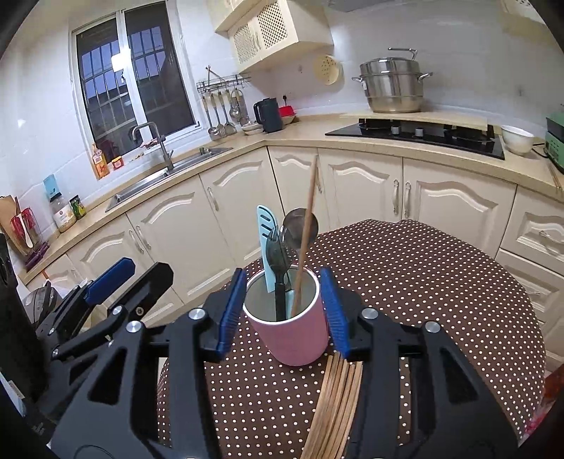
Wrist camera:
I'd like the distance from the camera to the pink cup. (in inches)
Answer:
7.0
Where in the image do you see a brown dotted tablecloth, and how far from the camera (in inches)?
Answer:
<423, 282>, 10.7 inches
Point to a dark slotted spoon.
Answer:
<277, 254>
